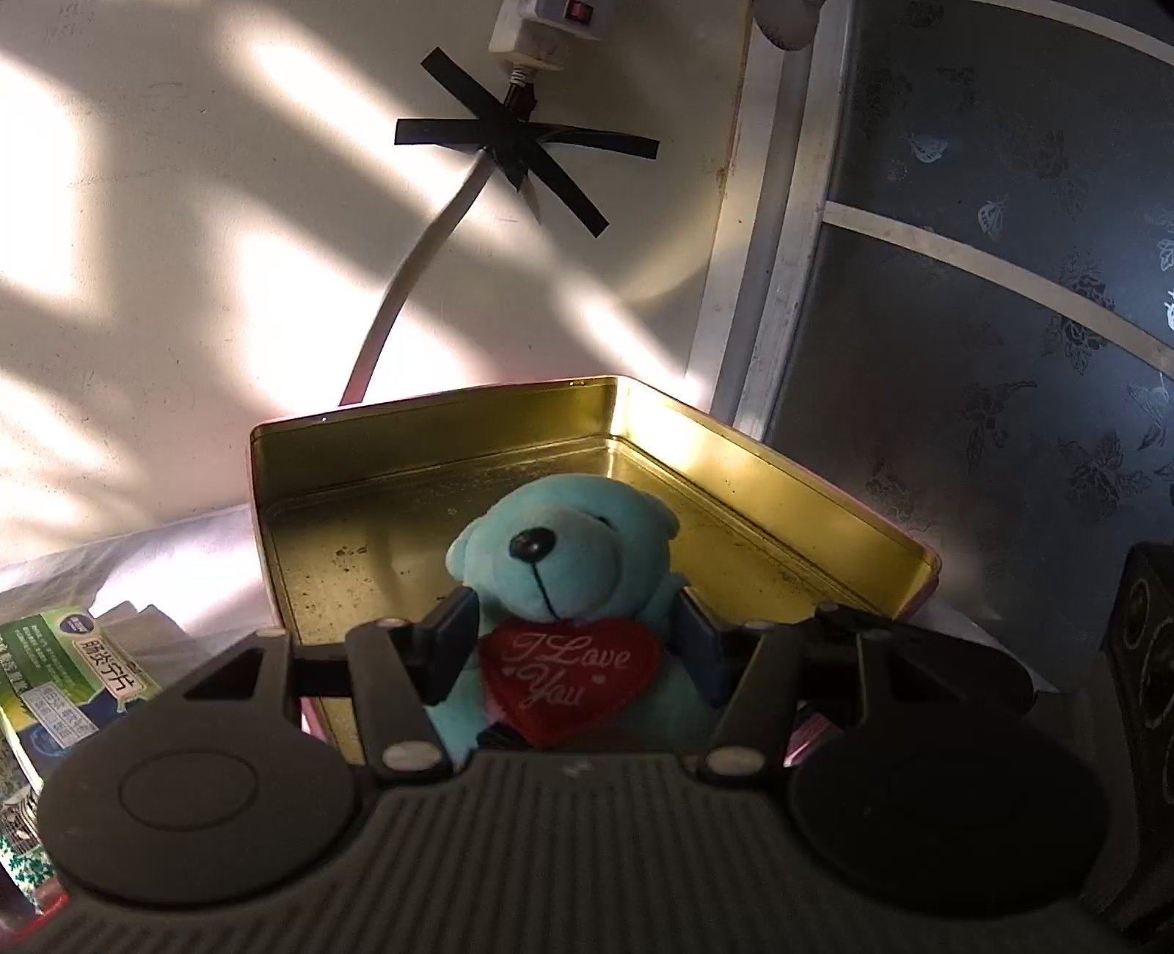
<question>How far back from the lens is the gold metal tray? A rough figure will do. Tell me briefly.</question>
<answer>The gold metal tray has a depth from the camera of 35 cm.</answer>
